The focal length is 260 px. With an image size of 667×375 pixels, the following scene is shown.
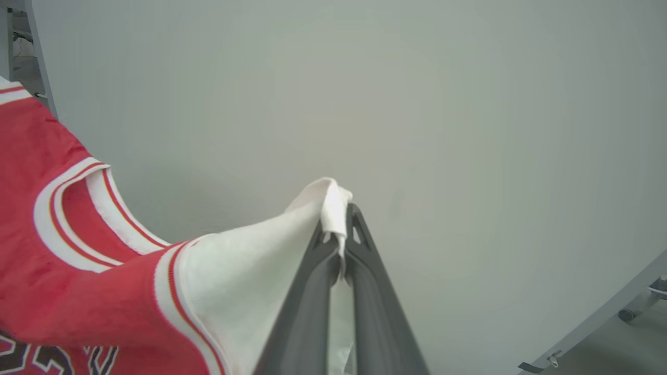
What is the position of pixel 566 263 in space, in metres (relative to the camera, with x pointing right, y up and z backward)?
(0.364, -0.121, -0.382)

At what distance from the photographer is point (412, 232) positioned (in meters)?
0.435

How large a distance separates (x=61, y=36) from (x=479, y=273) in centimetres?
91.0

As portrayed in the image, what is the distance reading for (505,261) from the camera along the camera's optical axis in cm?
40.9

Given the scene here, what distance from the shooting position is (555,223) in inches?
14.16

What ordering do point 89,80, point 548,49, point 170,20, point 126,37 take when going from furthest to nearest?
point 89,80 > point 126,37 > point 170,20 > point 548,49

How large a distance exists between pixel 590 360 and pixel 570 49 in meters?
1.455

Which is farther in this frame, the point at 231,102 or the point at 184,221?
the point at 184,221

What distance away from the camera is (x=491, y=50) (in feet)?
0.971

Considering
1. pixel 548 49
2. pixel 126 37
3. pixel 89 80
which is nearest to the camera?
pixel 548 49

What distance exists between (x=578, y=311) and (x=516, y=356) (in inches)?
5.66

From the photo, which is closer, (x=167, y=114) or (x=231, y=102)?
(x=231, y=102)

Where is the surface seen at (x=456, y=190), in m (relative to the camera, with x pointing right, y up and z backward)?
(0.187, -0.007, -0.381)

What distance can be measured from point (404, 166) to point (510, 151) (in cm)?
14.0

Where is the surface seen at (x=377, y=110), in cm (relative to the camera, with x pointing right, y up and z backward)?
(6.5, 10.7, -36.3)

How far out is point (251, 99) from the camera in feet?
1.358

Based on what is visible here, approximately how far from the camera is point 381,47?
328 millimetres

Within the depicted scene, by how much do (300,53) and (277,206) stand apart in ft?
0.893

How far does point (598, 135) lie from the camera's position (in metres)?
0.297

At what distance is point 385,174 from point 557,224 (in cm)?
25.7

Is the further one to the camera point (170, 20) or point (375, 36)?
point (170, 20)

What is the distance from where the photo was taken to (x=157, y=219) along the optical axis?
2.054 ft

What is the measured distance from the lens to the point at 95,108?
532 millimetres
